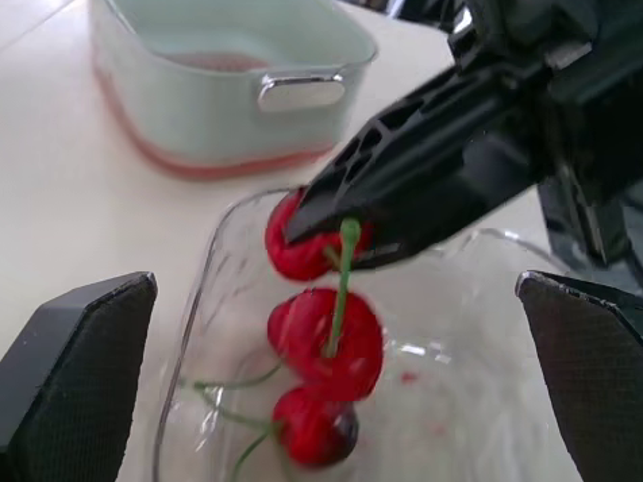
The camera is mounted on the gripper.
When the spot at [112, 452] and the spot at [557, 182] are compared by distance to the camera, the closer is the spot at [112, 452].
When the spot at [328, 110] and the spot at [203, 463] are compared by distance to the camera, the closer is the spot at [203, 463].
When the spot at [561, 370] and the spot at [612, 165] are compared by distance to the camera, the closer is the spot at [561, 370].
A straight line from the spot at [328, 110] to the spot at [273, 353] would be 148 millimetres long.
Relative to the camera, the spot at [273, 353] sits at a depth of 233 millimetres.
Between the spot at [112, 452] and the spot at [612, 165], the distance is 121 millimetres.
